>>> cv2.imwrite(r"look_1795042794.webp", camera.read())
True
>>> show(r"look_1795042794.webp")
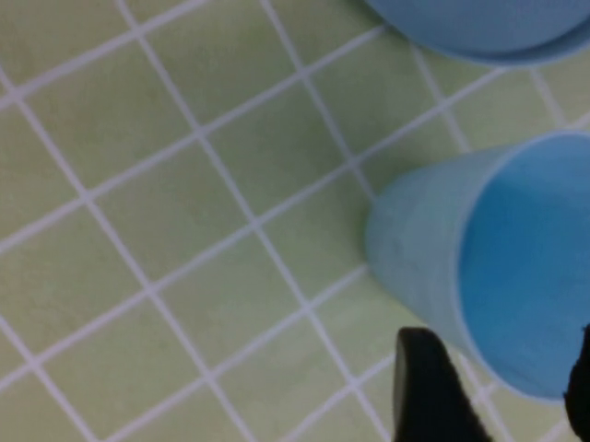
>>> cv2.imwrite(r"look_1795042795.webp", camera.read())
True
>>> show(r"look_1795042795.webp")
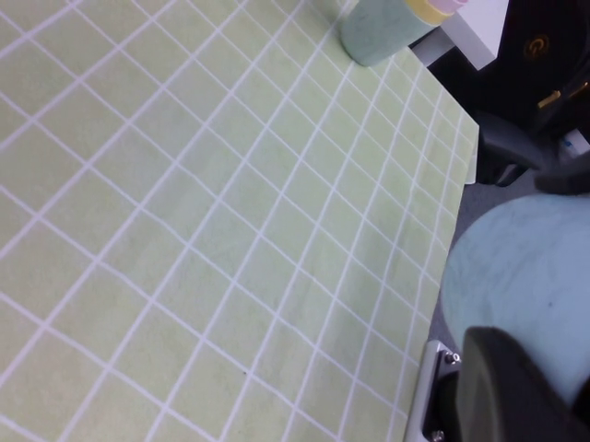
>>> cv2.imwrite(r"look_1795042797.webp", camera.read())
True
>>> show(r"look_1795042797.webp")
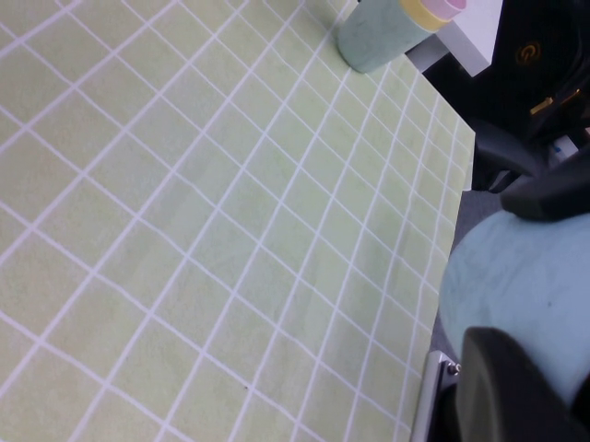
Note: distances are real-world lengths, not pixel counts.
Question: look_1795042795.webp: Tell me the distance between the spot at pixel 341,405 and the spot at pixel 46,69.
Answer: 28.4 cm

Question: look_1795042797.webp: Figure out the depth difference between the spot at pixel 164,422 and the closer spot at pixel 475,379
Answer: 18.9 cm

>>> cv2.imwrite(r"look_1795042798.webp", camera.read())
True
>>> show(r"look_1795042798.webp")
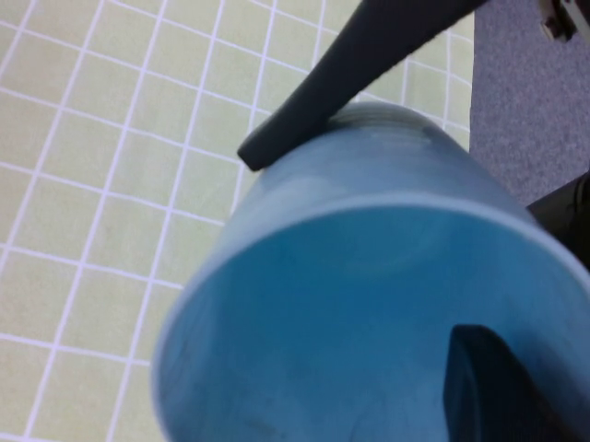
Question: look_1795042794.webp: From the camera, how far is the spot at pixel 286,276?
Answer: 23.5 cm

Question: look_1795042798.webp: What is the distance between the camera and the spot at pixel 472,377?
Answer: 9.7 cm

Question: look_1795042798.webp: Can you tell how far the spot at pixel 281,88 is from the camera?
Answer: 37.1 cm

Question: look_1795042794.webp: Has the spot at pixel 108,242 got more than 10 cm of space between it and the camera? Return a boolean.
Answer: true

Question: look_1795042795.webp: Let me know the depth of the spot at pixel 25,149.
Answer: 30.3 cm

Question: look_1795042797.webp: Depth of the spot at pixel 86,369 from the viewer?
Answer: 27.0 cm

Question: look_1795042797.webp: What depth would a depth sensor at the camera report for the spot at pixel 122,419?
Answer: 27.5 cm

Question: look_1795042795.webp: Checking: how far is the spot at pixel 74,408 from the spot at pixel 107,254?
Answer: 8.3 cm

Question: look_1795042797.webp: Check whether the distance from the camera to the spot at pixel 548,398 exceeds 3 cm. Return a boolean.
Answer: true

